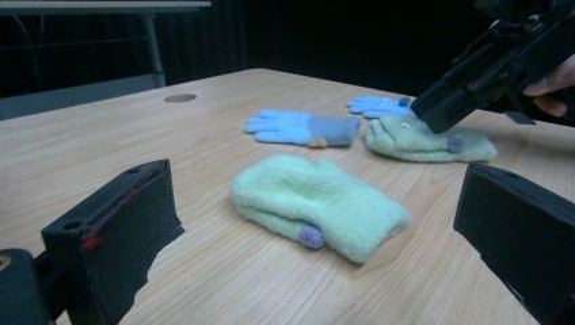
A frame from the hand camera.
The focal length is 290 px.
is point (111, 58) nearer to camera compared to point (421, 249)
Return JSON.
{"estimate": false}
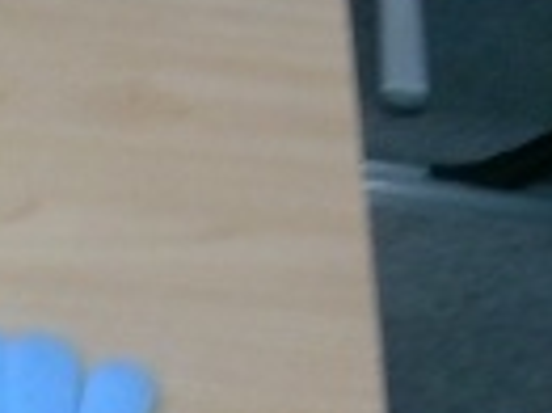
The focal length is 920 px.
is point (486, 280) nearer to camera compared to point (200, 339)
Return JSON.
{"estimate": false}
